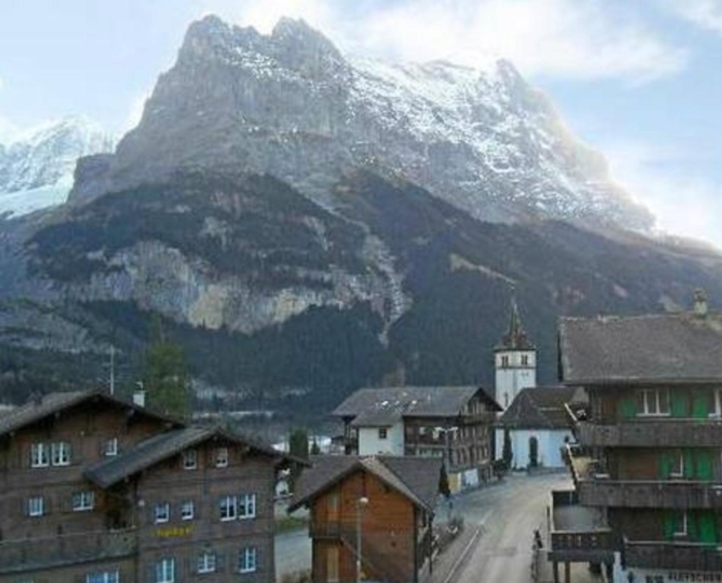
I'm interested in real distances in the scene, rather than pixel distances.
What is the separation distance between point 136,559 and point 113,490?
3373 mm

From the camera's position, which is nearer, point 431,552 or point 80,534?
point 80,534

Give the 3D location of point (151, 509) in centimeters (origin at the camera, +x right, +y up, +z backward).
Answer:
(-941, -981, -4507)

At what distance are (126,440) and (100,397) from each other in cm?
305

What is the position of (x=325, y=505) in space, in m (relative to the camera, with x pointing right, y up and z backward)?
(-1.81, -10.95, -51.06)

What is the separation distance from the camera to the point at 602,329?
4468 cm

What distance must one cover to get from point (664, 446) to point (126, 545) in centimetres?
2351

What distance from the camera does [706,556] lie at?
40.2 m

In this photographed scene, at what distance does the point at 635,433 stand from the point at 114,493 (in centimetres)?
2334

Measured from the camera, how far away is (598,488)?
41.6 metres

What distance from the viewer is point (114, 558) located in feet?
143

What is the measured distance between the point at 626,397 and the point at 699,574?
7.76m

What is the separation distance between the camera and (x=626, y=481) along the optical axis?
4174cm

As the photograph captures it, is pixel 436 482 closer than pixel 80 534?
No

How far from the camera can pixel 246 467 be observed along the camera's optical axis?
48.9 metres

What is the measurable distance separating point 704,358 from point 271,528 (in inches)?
876

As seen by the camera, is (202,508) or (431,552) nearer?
(202,508)

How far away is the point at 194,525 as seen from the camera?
46471mm

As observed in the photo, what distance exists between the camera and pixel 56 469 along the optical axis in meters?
45.4

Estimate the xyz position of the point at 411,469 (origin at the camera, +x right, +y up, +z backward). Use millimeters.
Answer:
(2635, -9357, -52648)

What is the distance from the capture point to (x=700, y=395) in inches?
1625
